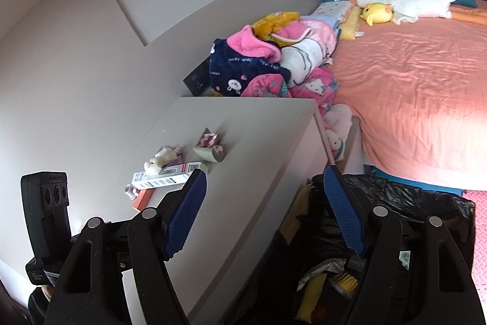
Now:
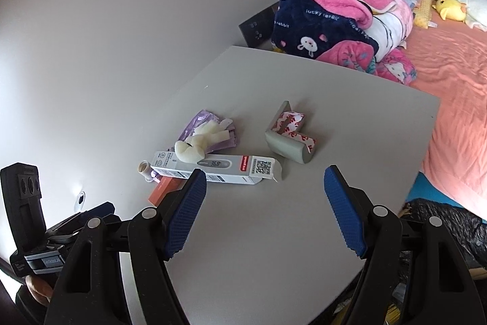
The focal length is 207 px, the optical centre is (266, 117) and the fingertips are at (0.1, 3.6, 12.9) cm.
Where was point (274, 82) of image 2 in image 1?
[205, 118]
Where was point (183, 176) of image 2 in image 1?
[152, 185]
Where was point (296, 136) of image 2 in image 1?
[213, 147]
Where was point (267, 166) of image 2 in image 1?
[196, 167]
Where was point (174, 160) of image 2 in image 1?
[145, 175]
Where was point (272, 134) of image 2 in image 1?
[197, 148]
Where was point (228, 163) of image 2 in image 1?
[175, 169]
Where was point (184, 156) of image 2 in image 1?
[150, 170]
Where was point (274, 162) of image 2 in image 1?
[201, 164]
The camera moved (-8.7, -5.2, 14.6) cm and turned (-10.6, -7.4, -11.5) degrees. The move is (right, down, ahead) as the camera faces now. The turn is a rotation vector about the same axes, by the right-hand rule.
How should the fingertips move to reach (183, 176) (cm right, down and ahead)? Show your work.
Match in image 1: (152, 185)
Lens distortion: too large to triangulate
Depth ≈ 24.1 cm
Right of the camera ≈ -10.6 cm
Down from the camera ≈ 7.4 cm
Offset = (right, down, depth) - fingertips = (-10.6, 7.4, 24.1) - (0.1, 3.6, 12.9) = (-10.7, 3.8, 11.2) cm
Between the fingers? no
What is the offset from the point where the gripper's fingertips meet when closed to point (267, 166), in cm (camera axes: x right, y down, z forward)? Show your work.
Match in image 1: (196, 167)
Lens distortion: small
With the camera's turn undone = (196, 167) rotated by (10.6, 7.4, 11.5) degrees = (221, 116)
Parallax in y = 116 - 166 = -50 px
Pixels from centre = 116 - 117 = -1 px
Depth = (focal length * move down - pixels from centre * move ahead) / parallax = (207 * (-5.2) - (-1) * 14.6) / (-50) = (-1076.4 - (-14.6)) / (-50) = -1061.8 / (-50) = 21.2 cm
Right of the camera = (x - centre x) * depth / focal length = (267 - 266) * 21.2 / 207 = 0.1 cm
Down from the camera = (y - centre y) * depth / focal length = (166 - 117) * 21.2 / 207 = 5.0 cm
Offset = (right, down, depth) - fingertips = (0.1, 5.0, 21.2) - (0.1, 3.6, 12.9) = (0.0, 1.4, 8.3) cm
Between the fingers? no
